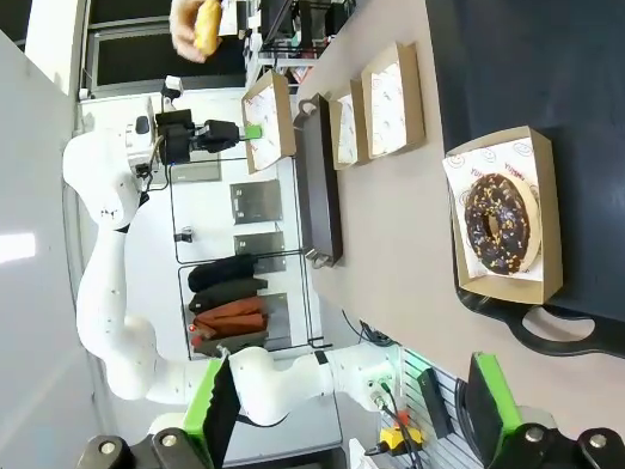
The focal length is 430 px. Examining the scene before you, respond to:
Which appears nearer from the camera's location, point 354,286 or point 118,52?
point 354,286

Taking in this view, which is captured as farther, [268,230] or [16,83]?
[268,230]

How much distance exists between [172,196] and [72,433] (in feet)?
8.193

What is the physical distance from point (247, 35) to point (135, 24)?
183.7 centimetres

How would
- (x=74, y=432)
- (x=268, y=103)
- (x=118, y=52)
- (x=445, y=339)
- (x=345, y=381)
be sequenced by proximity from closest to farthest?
(x=445, y=339), (x=268, y=103), (x=345, y=381), (x=74, y=432), (x=118, y=52)

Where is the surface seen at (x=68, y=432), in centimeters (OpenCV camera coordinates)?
(-207.4, 163.0, 297.2)

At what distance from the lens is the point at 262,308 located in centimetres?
429.8

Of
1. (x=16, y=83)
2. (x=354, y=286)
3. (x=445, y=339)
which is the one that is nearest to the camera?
(x=445, y=339)

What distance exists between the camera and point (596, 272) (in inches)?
11.35

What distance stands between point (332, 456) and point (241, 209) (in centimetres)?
325.2

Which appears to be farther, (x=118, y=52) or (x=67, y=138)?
(x=118, y=52)

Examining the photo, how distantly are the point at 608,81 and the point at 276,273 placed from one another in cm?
431.5

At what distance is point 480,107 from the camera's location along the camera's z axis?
41.4 centimetres

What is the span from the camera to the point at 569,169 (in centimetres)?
30.7

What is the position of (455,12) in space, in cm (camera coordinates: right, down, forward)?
(15.9, -25.4, 43.0)

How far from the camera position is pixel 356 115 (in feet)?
2.351

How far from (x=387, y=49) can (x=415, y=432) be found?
2.763ft

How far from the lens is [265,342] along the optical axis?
4.464 metres

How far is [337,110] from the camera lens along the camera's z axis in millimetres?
872

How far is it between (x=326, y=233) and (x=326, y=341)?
366.3 cm

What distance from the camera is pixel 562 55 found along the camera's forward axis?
29.5 cm

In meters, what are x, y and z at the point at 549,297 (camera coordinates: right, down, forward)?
(0.190, 0.050, 0.311)

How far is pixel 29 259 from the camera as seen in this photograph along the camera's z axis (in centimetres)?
286.3
